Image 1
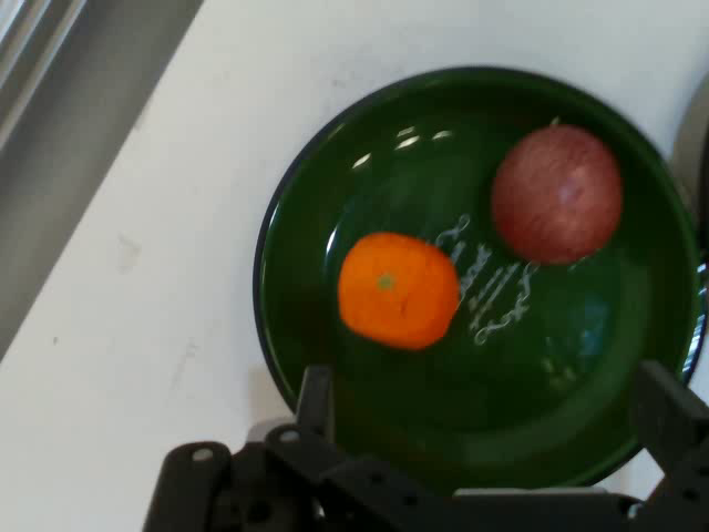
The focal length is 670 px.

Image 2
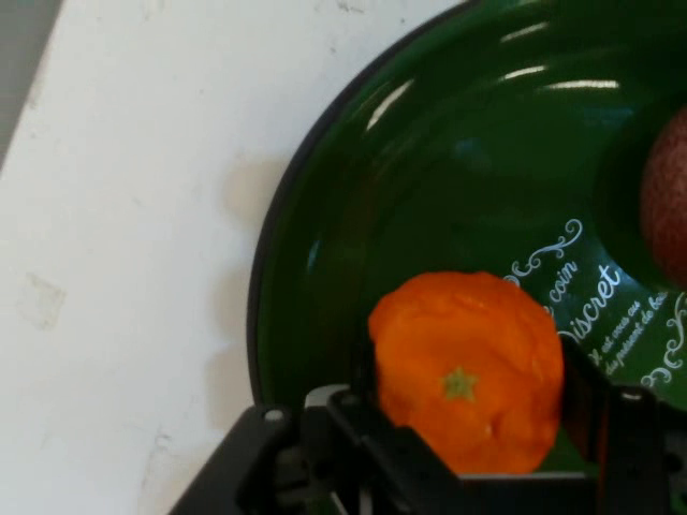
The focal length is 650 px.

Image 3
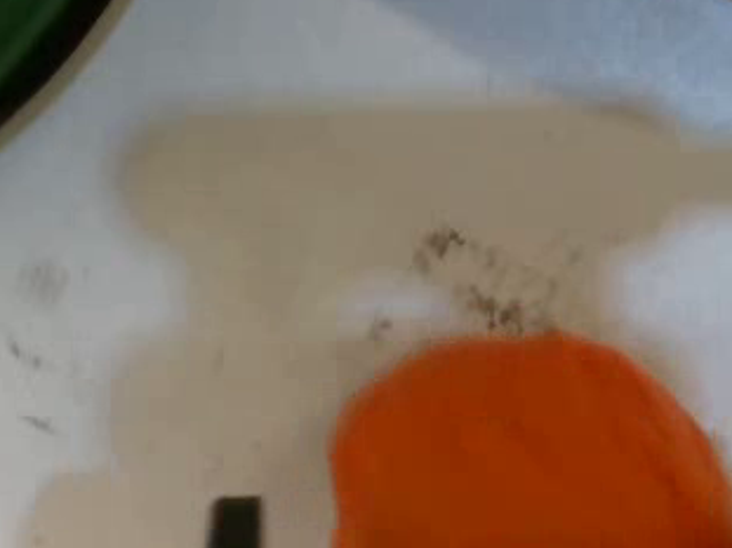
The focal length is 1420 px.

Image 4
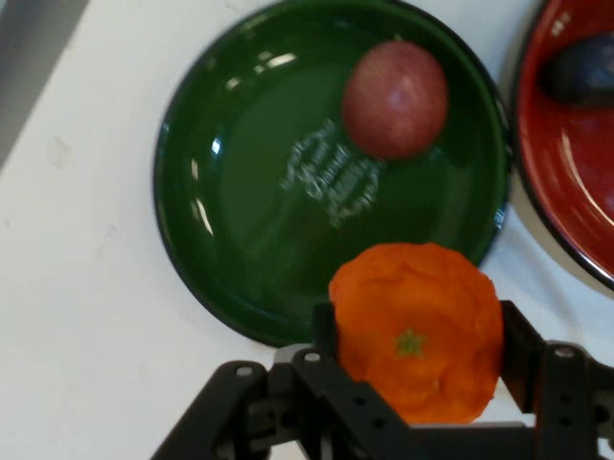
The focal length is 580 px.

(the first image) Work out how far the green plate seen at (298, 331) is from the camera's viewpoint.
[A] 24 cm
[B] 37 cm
B

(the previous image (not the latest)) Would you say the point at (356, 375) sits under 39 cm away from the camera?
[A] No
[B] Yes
B

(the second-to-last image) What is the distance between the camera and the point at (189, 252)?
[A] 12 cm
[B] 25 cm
B

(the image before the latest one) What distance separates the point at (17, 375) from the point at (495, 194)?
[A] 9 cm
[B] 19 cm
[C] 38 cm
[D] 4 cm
A

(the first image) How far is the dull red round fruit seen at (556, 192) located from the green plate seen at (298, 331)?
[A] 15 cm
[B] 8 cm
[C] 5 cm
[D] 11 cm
A

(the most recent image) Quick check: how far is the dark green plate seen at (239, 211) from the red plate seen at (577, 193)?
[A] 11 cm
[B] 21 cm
B

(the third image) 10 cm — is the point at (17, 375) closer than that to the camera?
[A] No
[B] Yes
A

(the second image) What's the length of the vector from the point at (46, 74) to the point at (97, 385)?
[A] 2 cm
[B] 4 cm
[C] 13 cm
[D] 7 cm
C

